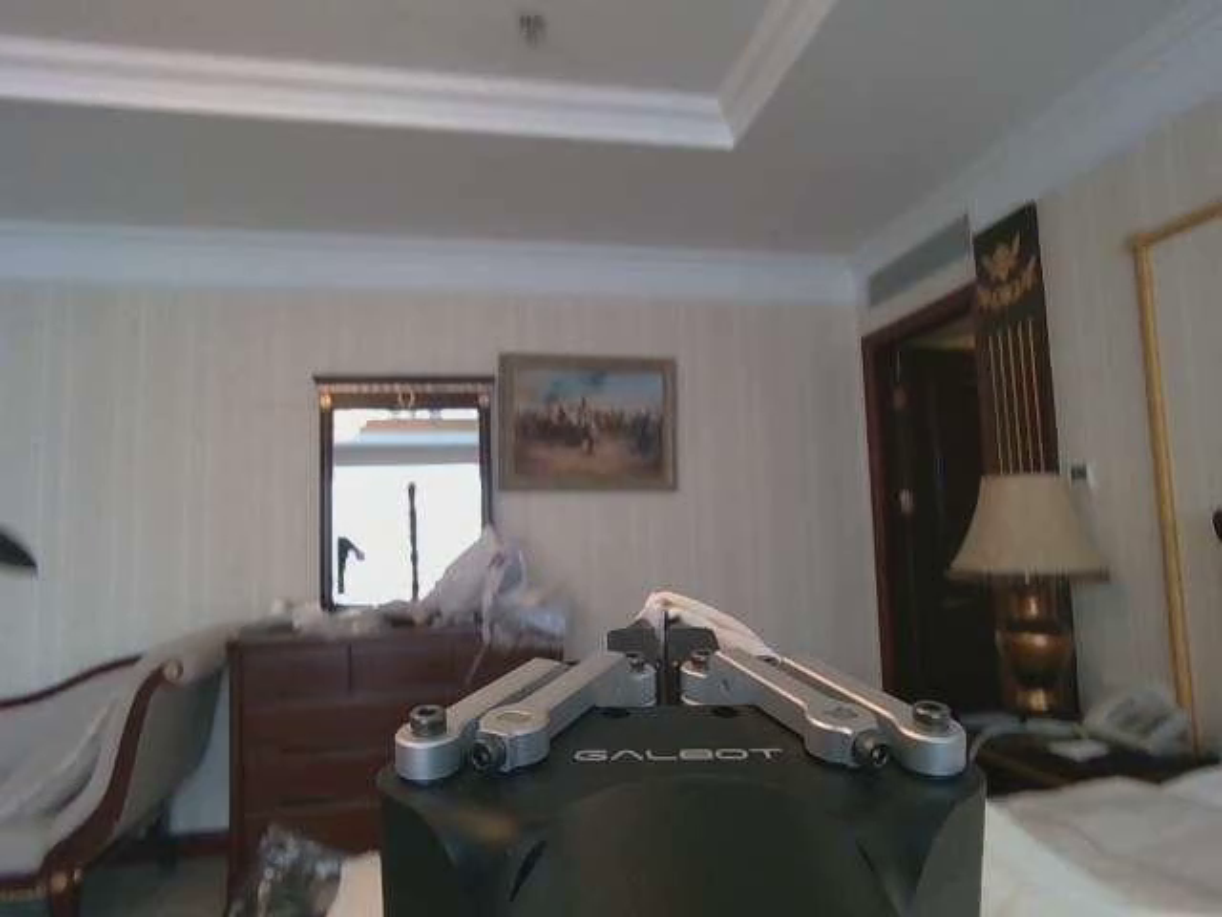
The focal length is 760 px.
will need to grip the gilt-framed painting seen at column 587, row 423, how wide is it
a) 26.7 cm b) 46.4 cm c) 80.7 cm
c) 80.7 cm
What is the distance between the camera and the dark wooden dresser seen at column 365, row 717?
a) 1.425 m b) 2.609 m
b) 2.609 m
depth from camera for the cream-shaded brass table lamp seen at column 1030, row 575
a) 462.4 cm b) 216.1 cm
b) 216.1 cm
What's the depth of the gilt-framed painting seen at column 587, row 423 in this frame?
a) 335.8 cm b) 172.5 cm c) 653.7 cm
a) 335.8 cm
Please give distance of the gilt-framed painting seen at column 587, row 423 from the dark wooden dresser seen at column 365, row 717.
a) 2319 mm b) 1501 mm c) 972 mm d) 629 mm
b) 1501 mm
